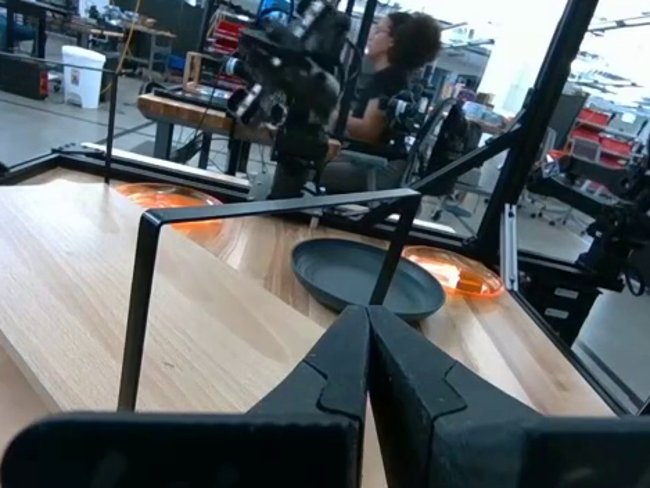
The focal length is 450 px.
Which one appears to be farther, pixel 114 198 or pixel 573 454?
pixel 114 198

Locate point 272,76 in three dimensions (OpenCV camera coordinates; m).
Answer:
(-0.065, -0.206, 0.555)

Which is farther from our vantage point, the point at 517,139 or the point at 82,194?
the point at 517,139

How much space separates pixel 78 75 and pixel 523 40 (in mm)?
4593

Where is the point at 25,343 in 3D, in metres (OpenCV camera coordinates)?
(-0.190, 0.063, 0.283)

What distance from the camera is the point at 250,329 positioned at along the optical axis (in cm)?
35.8

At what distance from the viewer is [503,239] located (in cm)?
75.5

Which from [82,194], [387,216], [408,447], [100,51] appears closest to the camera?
[408,447]

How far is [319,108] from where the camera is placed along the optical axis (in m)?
0.636

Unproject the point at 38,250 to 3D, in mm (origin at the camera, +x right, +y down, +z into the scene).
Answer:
(-247, 5, 386)

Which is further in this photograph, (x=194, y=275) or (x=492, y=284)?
(x=492, y=284)

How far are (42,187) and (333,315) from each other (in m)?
0.357

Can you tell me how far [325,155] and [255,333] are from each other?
0.428 meters

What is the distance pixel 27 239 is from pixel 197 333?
0.636ft

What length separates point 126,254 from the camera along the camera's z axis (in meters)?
0.419

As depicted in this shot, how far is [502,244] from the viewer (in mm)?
752

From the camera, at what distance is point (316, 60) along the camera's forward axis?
1.943 feet

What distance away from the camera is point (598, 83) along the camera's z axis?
4.234m

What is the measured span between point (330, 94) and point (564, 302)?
0.566 m

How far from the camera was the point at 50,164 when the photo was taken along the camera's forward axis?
704mm

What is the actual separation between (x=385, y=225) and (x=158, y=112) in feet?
4.191

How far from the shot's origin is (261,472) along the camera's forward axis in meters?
0.035

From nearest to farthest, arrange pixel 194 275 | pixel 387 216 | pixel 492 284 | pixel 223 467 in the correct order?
pixel 223 467 < pixel 194 275 < pixel 492 284 < pixel 387 216
